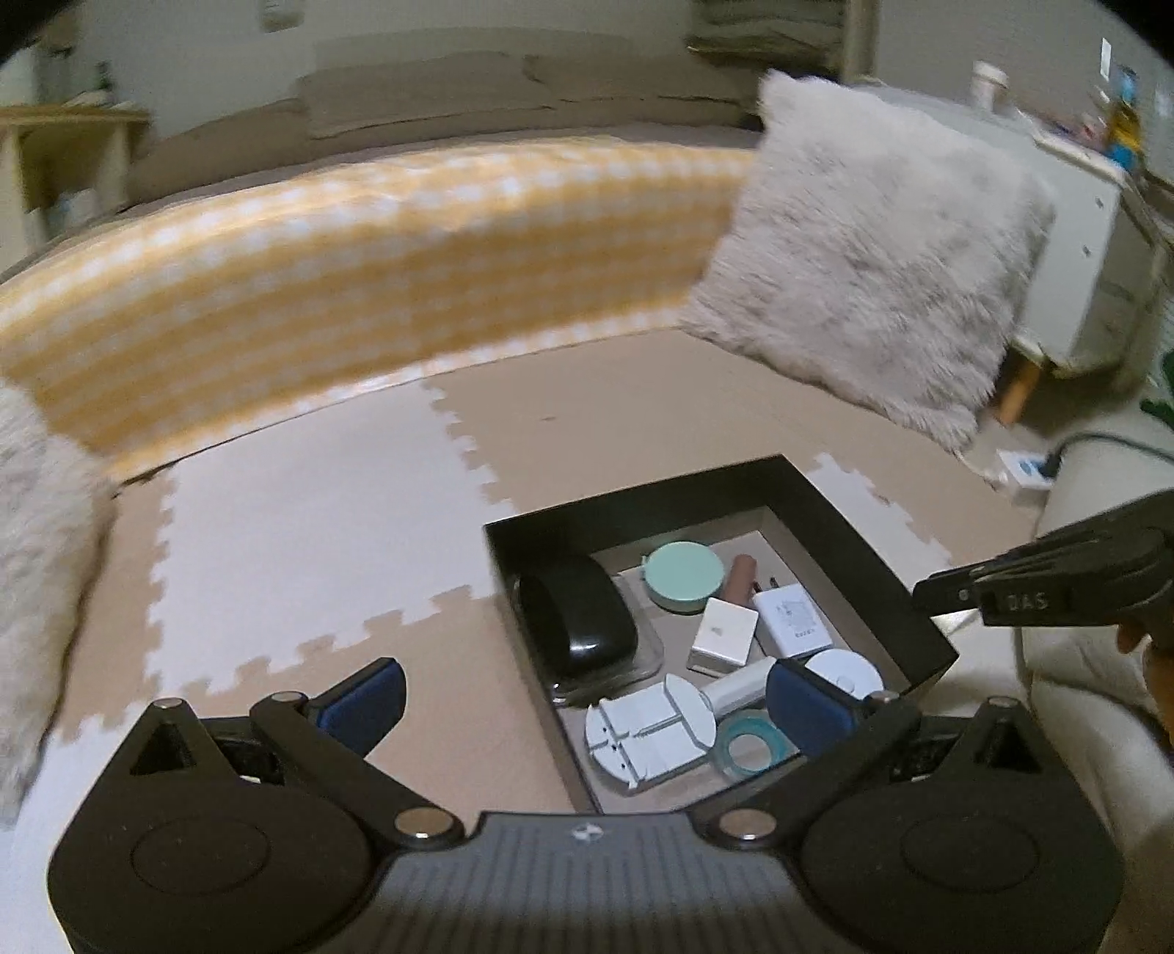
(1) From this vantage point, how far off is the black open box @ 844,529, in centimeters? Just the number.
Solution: 29.4
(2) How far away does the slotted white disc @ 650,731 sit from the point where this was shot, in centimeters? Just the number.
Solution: 25.5
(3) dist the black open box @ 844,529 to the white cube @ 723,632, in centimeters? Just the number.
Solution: 9.4
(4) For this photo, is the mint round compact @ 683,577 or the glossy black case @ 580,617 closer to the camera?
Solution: glossy black case
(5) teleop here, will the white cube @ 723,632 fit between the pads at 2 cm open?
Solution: Nope.
